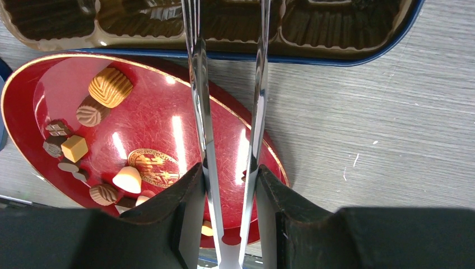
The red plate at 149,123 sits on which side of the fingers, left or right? Left.
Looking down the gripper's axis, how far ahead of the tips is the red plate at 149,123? 0.076 meters.
